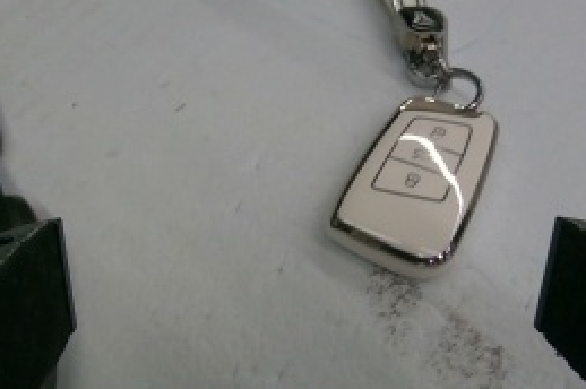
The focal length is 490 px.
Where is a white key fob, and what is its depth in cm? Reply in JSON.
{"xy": [408, 200], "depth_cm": 15.5}
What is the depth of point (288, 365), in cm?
14.8
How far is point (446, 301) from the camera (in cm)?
15.5
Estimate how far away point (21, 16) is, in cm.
23.2
